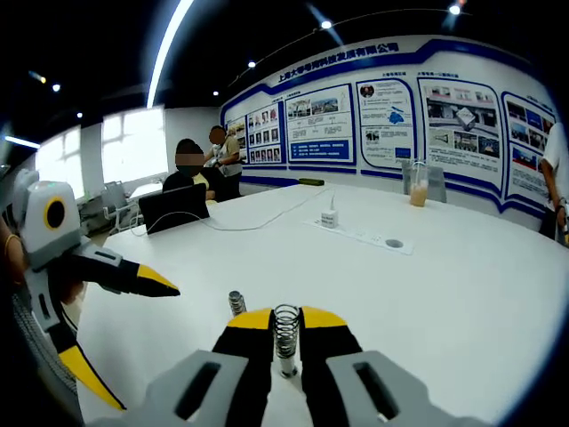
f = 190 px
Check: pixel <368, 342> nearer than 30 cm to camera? yes
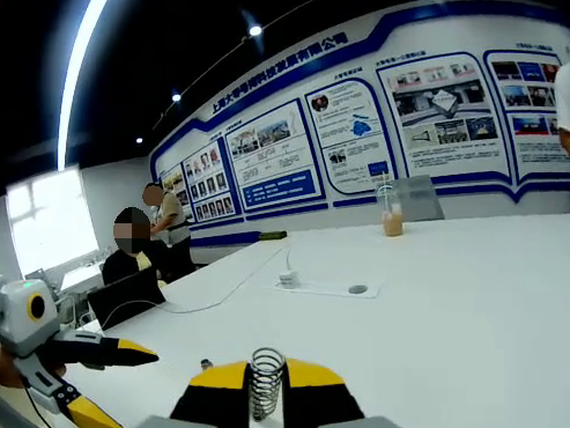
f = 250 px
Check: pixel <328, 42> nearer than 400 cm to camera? yes
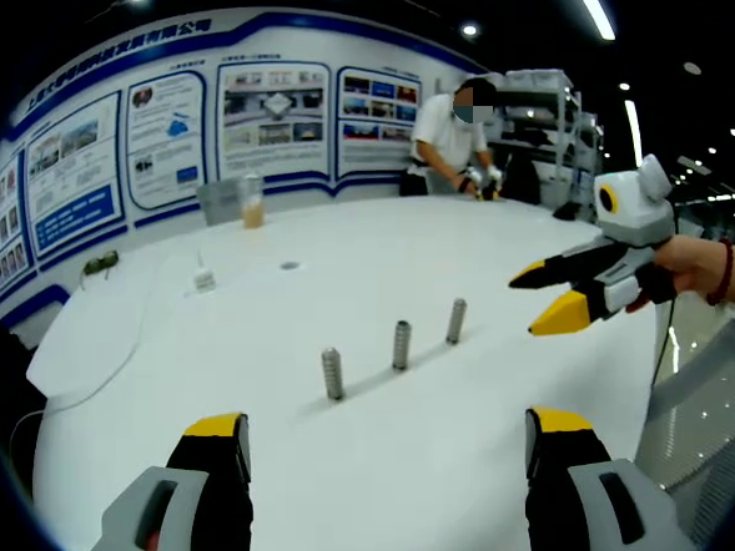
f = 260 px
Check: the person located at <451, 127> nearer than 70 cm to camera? no
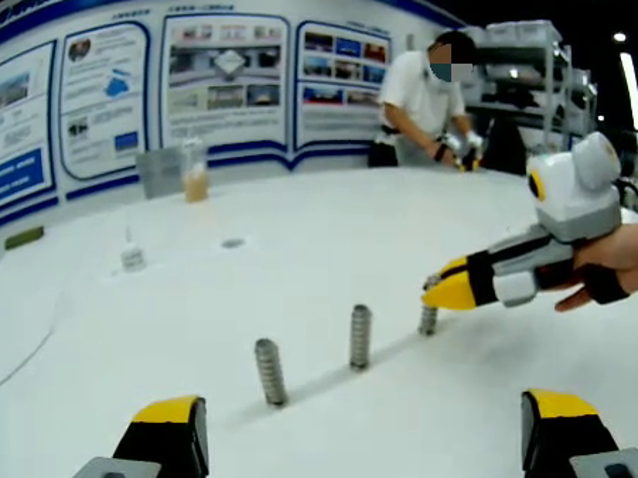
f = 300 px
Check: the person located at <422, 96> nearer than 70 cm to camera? no
